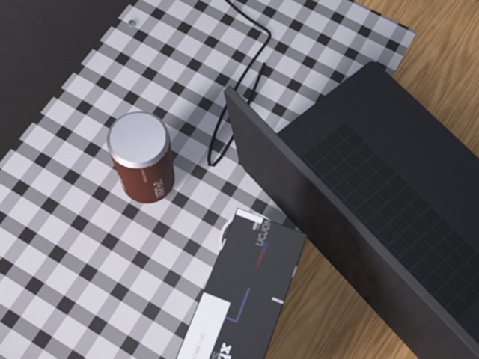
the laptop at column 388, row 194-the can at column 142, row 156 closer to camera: the can
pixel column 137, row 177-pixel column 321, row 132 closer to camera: pixel column 137, row 177
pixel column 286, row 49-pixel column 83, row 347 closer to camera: pixel column 83, row 347
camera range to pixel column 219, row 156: 733 millimeters
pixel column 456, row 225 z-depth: 708 millimeters
